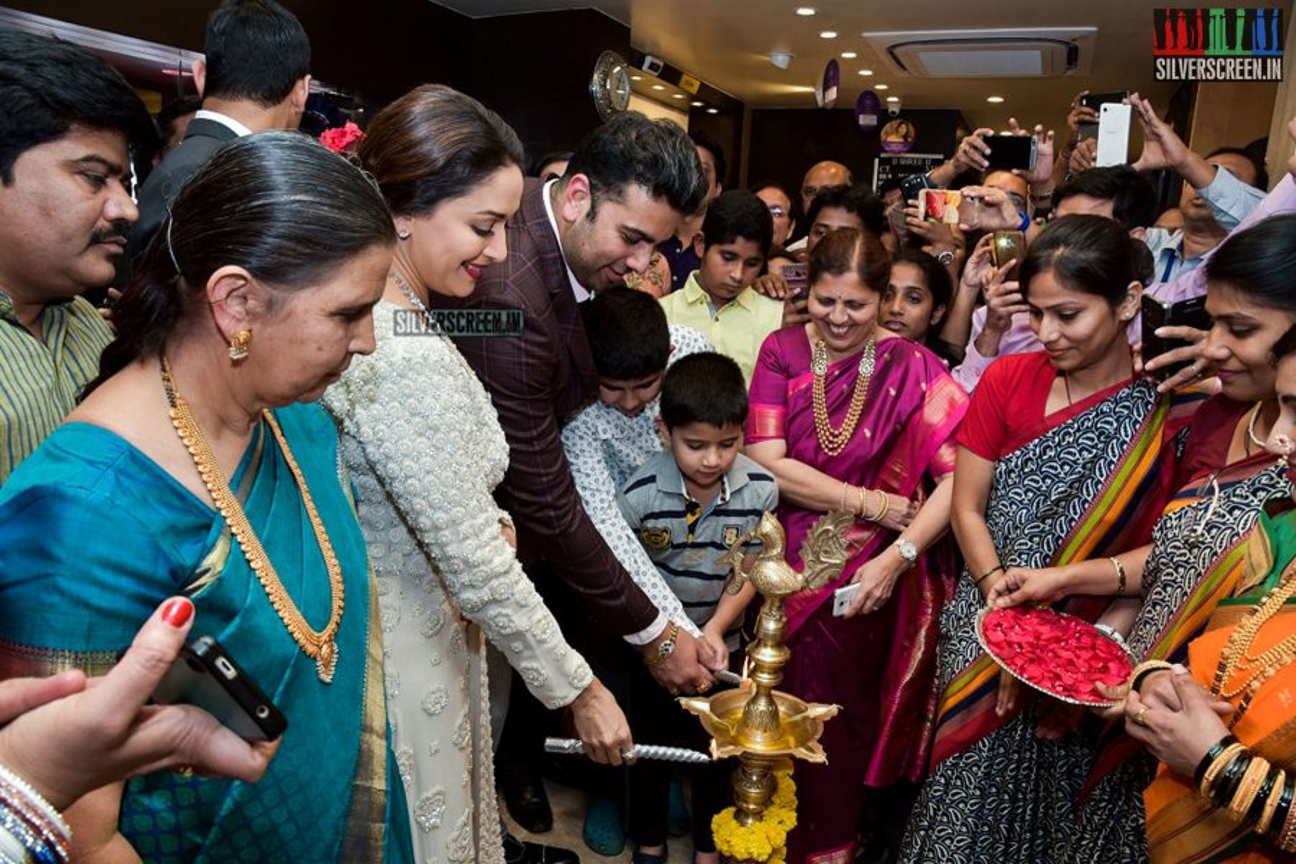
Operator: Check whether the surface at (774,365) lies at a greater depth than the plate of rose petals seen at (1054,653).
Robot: Yep.
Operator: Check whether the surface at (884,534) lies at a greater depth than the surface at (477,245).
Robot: Yep.
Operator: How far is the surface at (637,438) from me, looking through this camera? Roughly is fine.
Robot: Approx. 9 feet.
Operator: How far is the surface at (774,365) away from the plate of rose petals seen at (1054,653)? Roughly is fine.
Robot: Approx. 3 feet.
